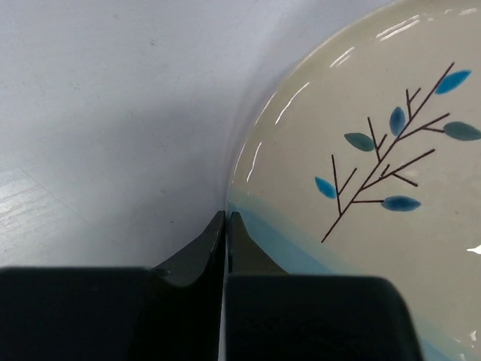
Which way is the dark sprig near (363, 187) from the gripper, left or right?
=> Right
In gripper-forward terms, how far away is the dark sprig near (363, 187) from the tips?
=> 11 millimetres
